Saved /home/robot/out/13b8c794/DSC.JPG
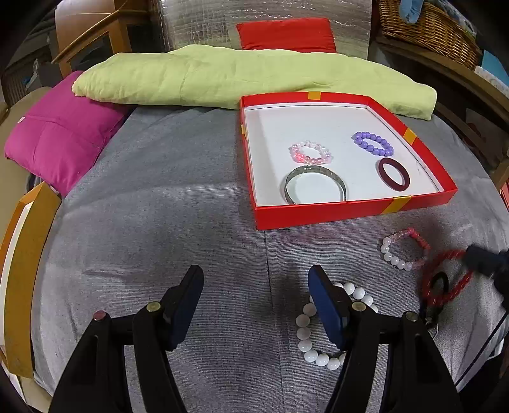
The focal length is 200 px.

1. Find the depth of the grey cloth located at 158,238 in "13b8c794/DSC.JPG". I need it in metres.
about 0.171m
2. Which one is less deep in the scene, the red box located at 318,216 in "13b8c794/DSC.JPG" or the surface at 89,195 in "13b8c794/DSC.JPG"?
the red box located at 318,216 in "13b8c794/DSC.JPG"
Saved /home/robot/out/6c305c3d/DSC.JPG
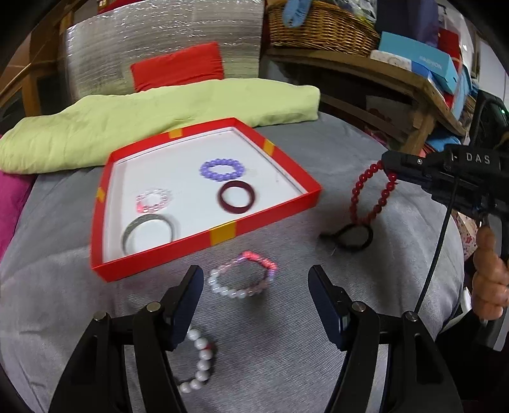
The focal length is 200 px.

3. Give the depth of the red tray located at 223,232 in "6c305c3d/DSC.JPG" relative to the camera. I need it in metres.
about 0.182m
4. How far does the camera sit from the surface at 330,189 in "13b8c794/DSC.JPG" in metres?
about 0.183m
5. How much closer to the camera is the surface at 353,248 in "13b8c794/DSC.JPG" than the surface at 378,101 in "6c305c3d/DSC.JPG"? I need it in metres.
0.460m
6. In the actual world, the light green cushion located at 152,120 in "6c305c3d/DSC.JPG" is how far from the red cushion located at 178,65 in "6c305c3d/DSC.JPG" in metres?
about 0.554m
